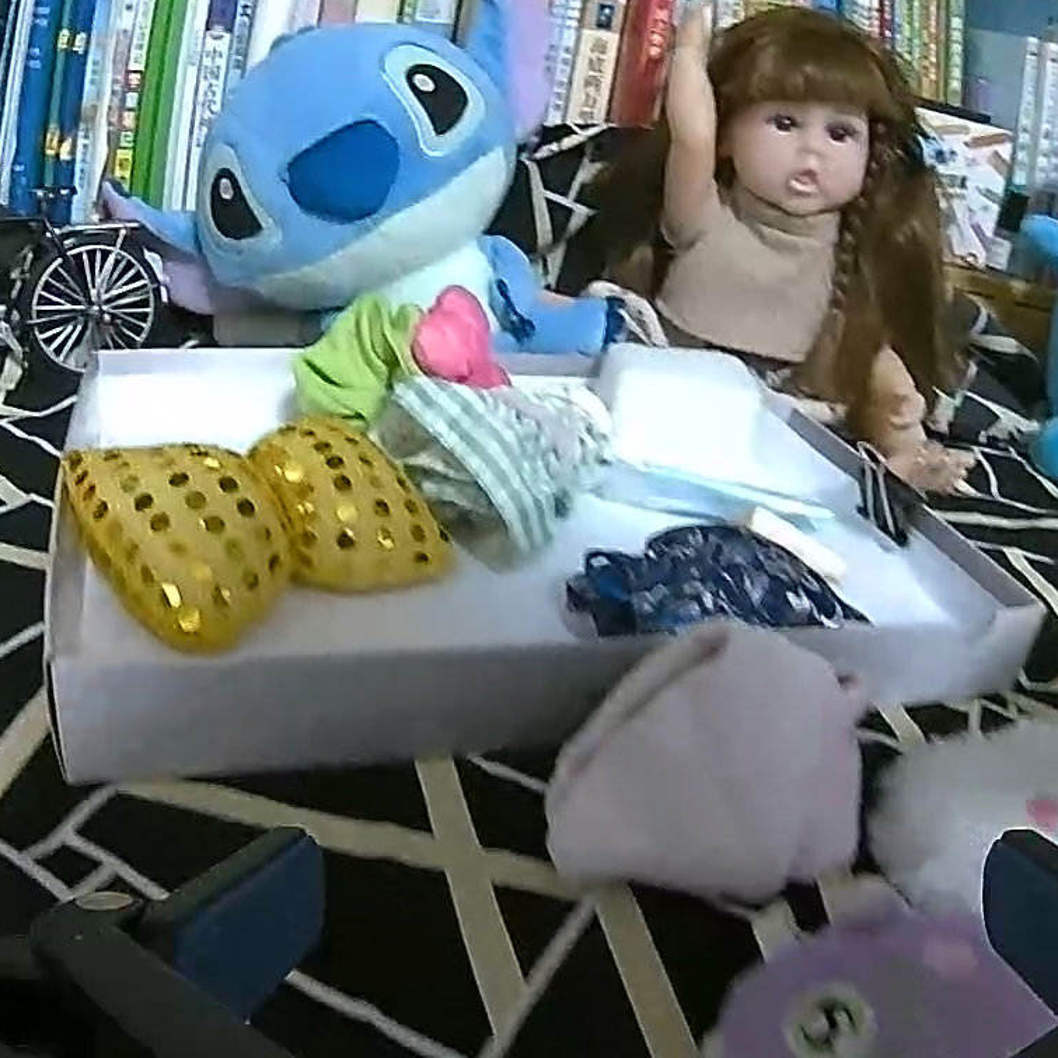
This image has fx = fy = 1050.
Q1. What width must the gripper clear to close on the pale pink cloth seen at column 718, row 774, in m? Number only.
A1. 0.070

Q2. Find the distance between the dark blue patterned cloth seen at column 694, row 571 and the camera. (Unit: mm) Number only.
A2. 316

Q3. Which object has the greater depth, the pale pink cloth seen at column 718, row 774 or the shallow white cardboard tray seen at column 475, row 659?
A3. shallow white cardboard tray

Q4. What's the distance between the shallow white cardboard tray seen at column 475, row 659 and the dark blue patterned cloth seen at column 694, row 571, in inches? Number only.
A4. 3.5

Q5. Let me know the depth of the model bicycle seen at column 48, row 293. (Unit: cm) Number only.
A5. 42.1

